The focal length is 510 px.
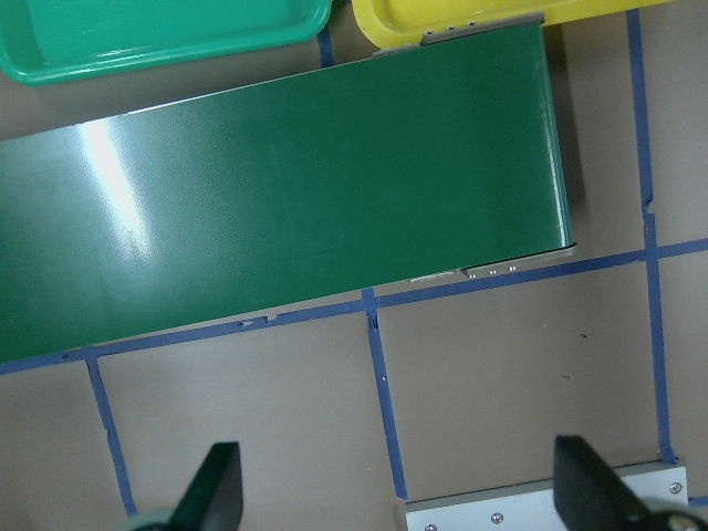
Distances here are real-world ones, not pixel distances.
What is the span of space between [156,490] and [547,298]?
38.5cm

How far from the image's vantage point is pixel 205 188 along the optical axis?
0.347 metres

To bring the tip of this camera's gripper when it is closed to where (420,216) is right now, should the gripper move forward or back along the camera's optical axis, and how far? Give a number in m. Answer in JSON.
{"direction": "forward", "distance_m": 0.188}

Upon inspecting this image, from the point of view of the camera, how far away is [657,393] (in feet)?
1.469

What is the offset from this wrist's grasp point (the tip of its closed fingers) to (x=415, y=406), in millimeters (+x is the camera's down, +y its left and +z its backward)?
(66, -40, -290)

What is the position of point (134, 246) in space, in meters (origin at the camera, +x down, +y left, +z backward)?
(-0.013, 0.152, -0.353)

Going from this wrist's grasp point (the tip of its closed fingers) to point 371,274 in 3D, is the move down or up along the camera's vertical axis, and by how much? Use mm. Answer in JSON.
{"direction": "up", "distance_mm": 51}

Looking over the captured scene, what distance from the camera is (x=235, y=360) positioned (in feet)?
1.450

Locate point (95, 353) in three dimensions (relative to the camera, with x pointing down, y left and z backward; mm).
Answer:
(75, 223, -440)

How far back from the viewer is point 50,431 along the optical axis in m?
0.454

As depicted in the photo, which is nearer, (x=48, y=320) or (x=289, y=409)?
(x=48, y=320)

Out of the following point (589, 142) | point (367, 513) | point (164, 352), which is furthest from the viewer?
point (367, 513)

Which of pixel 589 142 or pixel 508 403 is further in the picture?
pixel 508 403

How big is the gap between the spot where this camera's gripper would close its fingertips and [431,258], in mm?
205

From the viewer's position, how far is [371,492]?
465mm

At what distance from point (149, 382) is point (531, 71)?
0.386 m

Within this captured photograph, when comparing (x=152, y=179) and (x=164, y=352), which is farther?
(x=164, y=352)

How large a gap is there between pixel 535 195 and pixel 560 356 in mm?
168

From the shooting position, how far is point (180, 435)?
455mm

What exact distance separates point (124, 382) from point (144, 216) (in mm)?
174

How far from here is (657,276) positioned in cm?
42.9

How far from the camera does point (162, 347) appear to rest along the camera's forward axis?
0.440 metres

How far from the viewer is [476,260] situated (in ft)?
1.153

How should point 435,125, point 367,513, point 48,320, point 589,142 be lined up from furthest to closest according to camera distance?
point 367,513 > point 589,142 > point 48,320 > point 435,125

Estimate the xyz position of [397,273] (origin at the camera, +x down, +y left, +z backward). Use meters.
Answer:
(0.006, -0.028, -0.354)

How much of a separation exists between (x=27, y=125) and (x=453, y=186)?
338 mm

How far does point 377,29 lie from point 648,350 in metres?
0.345
